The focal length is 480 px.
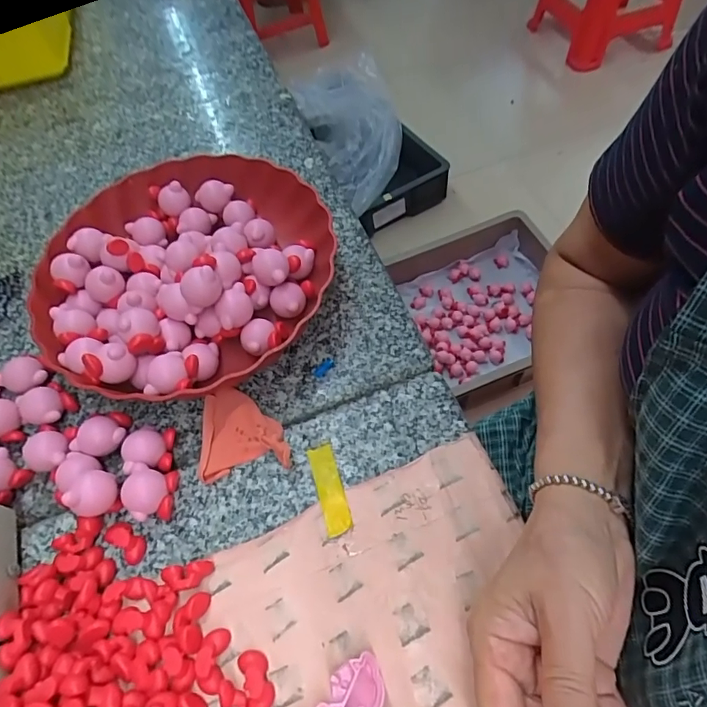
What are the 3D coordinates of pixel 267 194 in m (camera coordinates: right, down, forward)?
(-0.082, -0.151, 0.456)

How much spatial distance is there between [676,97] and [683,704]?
0.278 m

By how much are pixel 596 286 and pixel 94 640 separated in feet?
1.287

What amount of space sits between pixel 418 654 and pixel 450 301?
108.3cm

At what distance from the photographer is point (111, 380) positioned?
1.130 feet

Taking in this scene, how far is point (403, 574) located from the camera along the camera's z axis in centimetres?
29.2

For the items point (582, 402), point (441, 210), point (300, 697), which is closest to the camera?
point (300, 697)

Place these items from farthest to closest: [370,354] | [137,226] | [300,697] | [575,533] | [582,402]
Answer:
[137,226], [370,354], [582,402], [300,697], [575,533]

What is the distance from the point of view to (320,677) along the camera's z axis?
0.880 feet

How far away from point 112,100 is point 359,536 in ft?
2.120

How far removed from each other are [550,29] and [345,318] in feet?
8.129

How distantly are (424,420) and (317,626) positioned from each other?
0.148m

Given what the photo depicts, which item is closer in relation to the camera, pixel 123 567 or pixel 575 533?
pixel 575 533

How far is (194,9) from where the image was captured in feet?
2.567

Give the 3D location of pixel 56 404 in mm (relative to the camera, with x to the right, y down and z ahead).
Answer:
(-231, 40, 373)

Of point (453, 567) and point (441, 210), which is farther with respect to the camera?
point (441, 210)

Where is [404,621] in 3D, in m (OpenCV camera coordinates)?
(0.030, 0.156, 0.279)

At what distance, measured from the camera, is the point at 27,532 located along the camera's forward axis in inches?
13.18

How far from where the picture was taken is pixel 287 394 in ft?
1.235

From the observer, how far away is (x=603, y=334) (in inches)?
12.74

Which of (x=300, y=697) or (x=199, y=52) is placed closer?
(x=300, y=697)

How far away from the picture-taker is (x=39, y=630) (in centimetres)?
28.6

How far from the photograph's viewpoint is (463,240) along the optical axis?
1285mm
